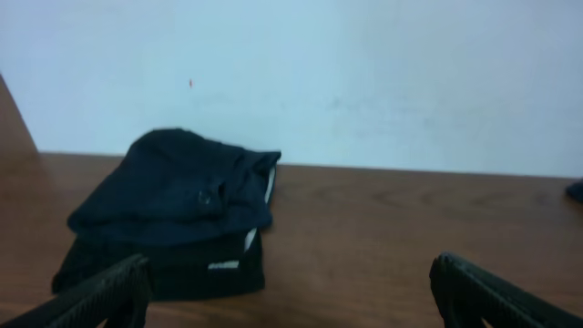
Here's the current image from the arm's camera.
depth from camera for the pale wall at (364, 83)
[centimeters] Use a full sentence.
Looking through the camera, the pale wall at (364, 83) is about 55.1 cm away.
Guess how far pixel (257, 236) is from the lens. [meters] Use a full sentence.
The distance from the camera to pixel (257, 236) is 0.425 m.
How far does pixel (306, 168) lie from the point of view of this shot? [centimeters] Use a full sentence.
Seen from the camera, pixel (306, 168) lies at a depth of 64.2 cm.
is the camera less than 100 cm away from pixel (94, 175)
yes
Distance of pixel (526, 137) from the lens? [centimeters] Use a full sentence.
In camera coordinates, pixel (526, 137) has a depth of 61.3 cm.
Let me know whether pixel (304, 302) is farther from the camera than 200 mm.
yes
